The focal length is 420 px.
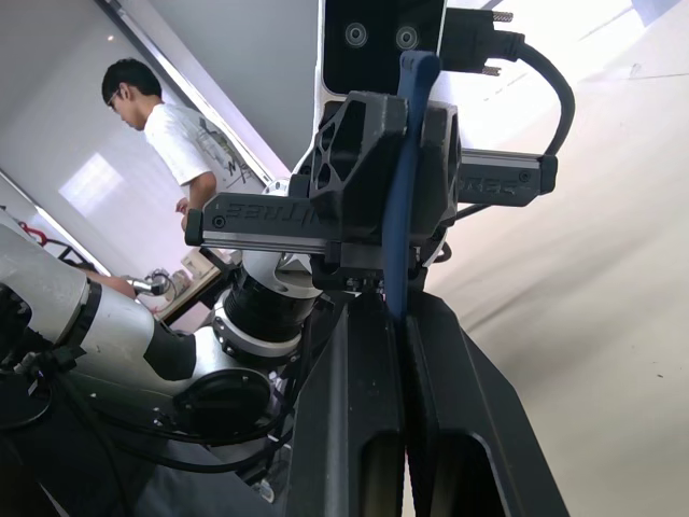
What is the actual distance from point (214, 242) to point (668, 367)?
20.5 centimetres

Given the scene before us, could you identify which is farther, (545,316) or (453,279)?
(453,279)

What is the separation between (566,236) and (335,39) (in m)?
0.26

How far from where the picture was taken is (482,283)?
1.159 feet

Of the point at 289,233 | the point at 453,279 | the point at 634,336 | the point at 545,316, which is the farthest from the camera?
the point at 453,279

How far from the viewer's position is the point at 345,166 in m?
0.09

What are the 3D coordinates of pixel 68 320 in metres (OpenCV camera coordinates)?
(-0.164, 0.038, 0.254)

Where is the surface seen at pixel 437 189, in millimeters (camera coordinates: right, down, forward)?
(18, -13, 80)

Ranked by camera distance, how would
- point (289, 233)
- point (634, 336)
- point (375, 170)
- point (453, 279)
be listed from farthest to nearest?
point (453, 279) → point (634, 336) → point (289, 233) → point (375, 170)

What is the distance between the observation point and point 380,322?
75 millimetres

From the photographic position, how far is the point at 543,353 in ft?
0.81

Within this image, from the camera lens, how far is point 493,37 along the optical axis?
0.512 ft

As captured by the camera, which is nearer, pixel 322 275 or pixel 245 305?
pixel 322 275

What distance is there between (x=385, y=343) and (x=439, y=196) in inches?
1.17

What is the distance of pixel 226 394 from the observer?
1.005ft

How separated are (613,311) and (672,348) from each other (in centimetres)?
4.3

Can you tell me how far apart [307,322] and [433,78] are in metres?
0.27

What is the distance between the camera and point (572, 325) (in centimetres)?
24.9

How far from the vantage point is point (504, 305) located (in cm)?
31.1

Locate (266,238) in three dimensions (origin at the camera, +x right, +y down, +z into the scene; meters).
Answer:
(-0.025, -0.006, 0.139)

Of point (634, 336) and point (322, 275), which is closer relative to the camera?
point (322, 275)

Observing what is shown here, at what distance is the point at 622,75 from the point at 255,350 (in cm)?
56.1

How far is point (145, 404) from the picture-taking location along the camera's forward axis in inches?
11.24
